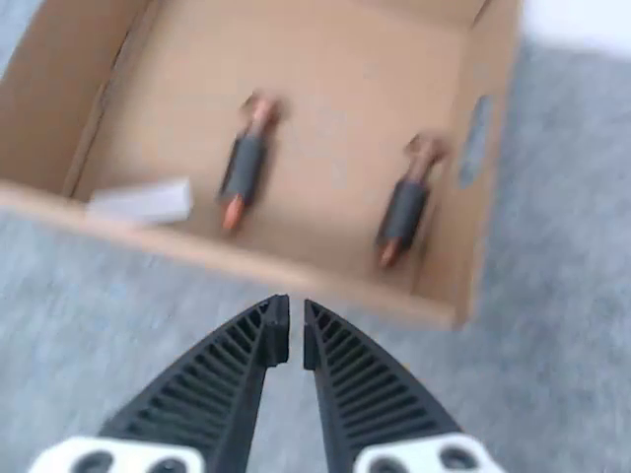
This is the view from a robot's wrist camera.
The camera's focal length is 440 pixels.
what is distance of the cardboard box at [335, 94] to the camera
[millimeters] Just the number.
250
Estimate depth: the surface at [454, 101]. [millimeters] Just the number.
254
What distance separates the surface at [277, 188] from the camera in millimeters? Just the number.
236
